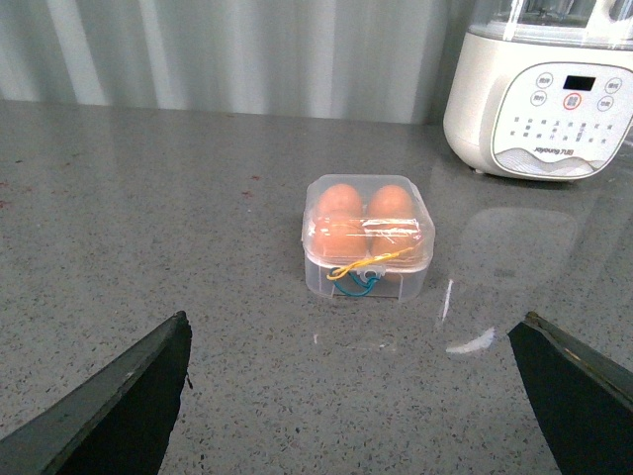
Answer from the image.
> How far is the box at <368, 235> from the end effector fingertips in centimeters? Roughly is fine. Number only.
19
> Along the tool's pointing axis, how far past the tip is the smooth orange-brown egg at <339, 237> in centimeters? Roughly is fine. Number only.
17
